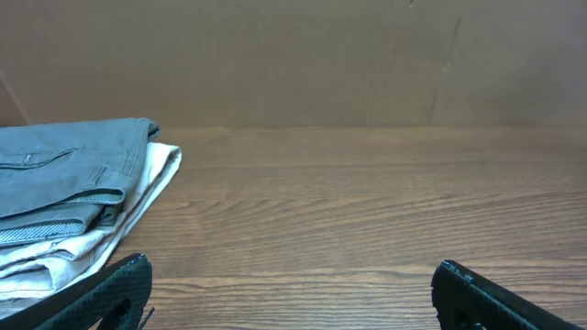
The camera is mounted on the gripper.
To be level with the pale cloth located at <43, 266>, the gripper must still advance 0.117 metres.
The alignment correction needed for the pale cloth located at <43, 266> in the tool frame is 0.214 metres to the left and 0.116 metres down.
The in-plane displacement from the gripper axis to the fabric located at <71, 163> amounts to 0.241 metres to the left and 0.066 metres down.
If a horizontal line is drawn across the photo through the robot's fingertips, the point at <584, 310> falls below it.
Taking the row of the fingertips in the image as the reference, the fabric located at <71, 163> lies above it.
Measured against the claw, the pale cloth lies left.
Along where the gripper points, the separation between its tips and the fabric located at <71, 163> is 0.216 metres.
